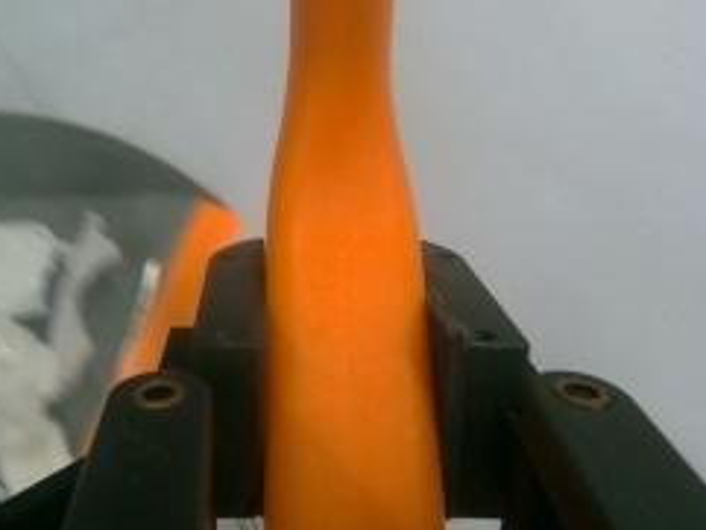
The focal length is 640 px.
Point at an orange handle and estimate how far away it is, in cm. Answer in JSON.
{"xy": [355, 484], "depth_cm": 7.3}
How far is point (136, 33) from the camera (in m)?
0.29
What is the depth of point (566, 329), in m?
0.20
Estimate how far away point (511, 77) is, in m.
0.26
